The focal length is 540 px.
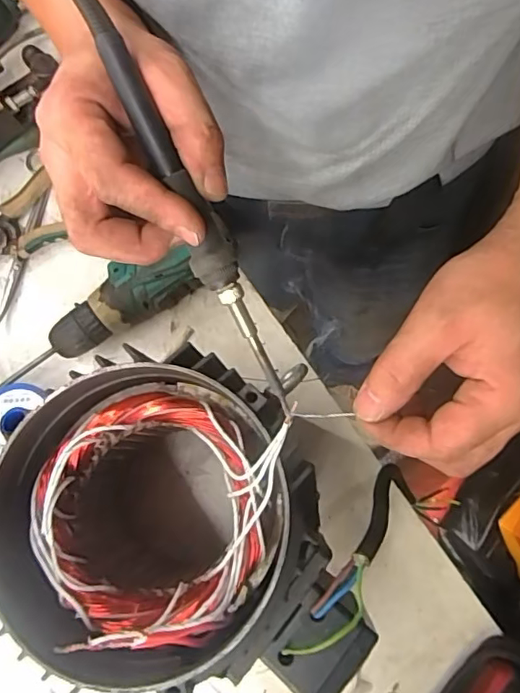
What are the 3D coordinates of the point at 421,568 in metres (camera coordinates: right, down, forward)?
(0.142, 0.192, 0.474)

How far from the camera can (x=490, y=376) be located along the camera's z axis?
0.763ft

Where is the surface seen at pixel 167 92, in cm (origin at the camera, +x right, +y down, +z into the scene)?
(-4.2, -11.7, 24.1)

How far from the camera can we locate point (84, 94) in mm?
235

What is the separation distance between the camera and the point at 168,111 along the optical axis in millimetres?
243

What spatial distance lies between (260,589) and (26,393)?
254mm

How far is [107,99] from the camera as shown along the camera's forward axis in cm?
24.0

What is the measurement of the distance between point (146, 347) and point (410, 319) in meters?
0.330

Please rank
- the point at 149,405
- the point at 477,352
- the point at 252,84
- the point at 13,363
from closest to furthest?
the point at 477,352 → the point at 252,84 → the point at 149,405 → the point at 13,363

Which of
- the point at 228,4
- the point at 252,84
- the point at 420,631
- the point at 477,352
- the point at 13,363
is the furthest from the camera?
the point at 13,363

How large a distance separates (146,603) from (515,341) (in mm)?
258

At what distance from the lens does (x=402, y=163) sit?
0.364m

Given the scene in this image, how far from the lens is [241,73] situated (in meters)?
0.294

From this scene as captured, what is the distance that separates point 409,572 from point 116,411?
30.4 centimetres

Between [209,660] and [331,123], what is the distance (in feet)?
1.000

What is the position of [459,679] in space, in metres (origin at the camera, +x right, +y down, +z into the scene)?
(0.163, 0.268, 0.444)

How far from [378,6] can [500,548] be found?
68.6 cm

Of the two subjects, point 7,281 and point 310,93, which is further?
point 7,281

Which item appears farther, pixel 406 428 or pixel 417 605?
pixel 417 605

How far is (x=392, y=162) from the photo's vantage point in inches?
14.32

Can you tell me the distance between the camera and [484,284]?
0.234 metres

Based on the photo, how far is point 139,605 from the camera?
333 mm

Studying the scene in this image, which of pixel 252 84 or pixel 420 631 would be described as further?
pixel 420 631
